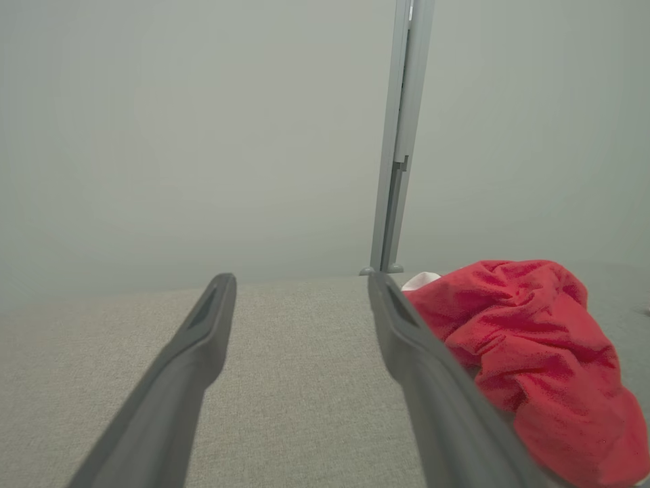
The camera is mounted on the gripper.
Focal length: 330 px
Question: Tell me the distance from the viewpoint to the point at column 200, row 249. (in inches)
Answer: 26.7 in.

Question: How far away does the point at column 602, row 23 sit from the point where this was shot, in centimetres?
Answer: 71.4 cm.

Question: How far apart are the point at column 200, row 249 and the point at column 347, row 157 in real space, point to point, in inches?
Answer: 14.1 in.

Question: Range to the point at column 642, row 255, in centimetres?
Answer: 101.6 cm.

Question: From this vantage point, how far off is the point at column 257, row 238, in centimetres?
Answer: 70.2 cm.

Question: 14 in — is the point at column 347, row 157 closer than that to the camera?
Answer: No.

